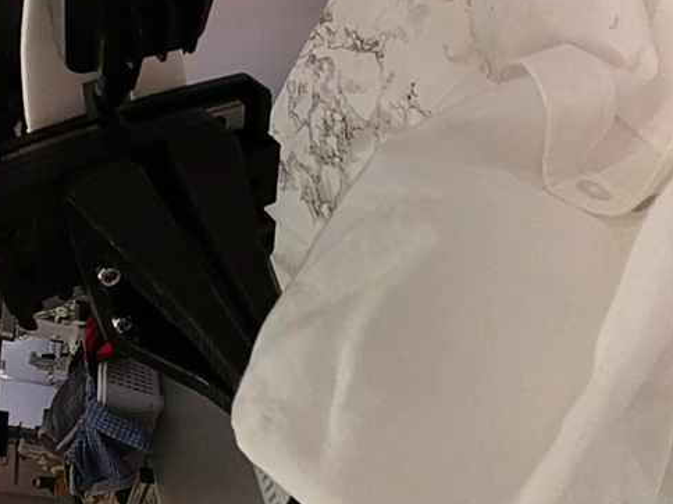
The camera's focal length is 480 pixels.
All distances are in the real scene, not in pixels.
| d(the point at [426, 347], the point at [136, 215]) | 70 millimetres |
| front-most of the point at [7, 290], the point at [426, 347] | the point at [426, 347] |
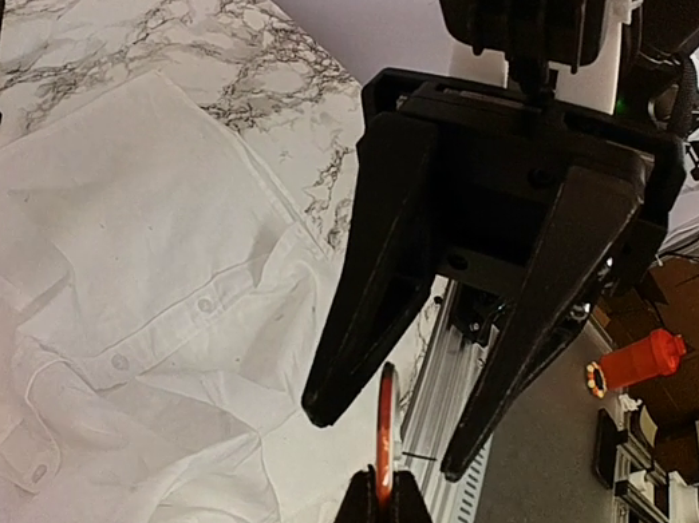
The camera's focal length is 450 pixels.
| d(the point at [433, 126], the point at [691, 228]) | 763 millimetres |
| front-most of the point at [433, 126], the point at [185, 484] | the point at [433, 126] |
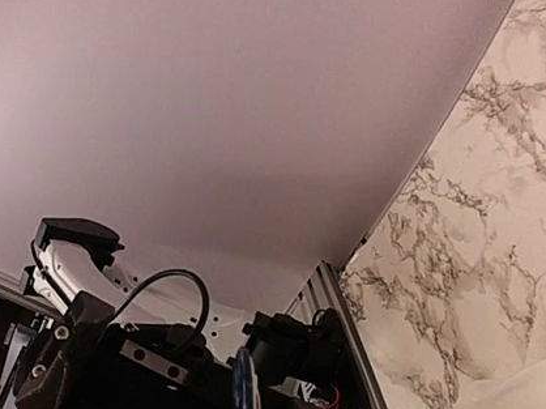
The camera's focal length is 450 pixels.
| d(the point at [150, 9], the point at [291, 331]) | 467 millimetres |
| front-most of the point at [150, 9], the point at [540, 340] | the point at [540, 340] |
